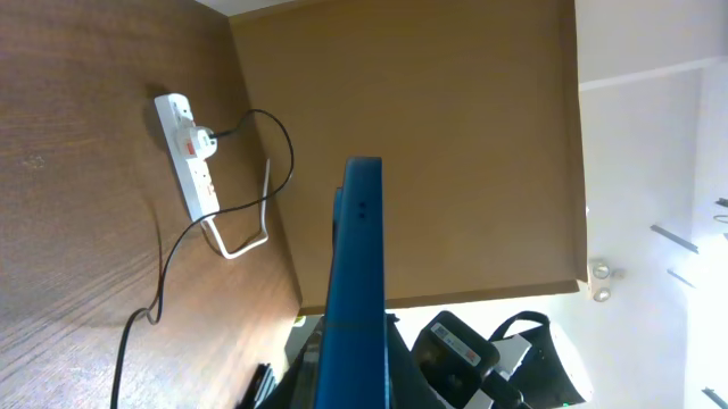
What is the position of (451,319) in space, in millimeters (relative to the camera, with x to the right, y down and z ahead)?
(51, 68, 219)

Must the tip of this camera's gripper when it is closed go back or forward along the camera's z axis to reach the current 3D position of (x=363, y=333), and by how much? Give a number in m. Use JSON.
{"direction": "back", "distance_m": 0.022}

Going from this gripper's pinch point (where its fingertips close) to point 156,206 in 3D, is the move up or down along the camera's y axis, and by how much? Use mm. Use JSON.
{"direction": "up", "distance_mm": 32}

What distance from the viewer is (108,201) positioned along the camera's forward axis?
1.451ft

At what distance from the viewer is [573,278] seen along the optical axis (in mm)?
971

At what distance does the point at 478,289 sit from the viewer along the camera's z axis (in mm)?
1015

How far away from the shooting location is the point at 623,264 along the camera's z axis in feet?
7.44

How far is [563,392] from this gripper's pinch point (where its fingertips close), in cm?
23.3

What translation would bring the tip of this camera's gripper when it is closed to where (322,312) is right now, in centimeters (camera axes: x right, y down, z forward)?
(-12.3, 28.2, 98.6)

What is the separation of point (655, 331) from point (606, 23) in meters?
1.99

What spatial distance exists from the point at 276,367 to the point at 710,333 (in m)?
2.84

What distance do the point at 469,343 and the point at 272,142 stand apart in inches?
34.15

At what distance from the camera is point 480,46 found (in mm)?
854

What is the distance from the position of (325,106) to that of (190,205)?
45.9 centimetres

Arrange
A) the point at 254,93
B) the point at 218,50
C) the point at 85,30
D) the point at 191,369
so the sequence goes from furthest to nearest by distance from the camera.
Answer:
the point at 254,93 > the point at 218,50 > the point at 191,369 > the point at 85,30

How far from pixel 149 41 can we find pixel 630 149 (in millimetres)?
2325

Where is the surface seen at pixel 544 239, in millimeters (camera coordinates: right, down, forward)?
(466, 88, 955)

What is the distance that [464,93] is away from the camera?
886 millimetres

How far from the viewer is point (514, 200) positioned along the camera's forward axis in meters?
0.94

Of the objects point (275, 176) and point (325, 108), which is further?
point (275, 176)

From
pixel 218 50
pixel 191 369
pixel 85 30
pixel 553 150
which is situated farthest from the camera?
pixel 553 150

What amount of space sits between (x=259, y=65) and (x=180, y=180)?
18.37 inches

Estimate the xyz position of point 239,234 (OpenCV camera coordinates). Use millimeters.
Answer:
(-260, 61, 765)

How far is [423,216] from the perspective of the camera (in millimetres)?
978

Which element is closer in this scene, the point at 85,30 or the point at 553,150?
the point at 85,30

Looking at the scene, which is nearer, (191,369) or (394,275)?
(191,369)

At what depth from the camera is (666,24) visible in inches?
59.56
